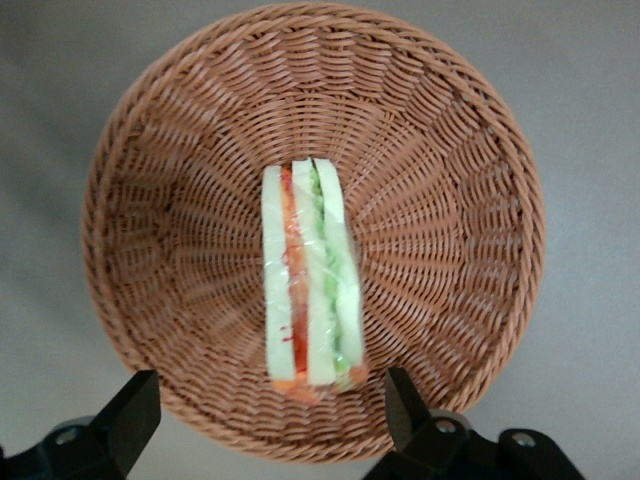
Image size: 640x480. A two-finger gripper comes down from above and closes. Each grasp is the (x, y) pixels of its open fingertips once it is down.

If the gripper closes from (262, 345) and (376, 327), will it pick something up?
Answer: Yes

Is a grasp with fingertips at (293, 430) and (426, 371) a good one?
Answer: No

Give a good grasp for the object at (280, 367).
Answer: [[244, 297], [384, 301]]

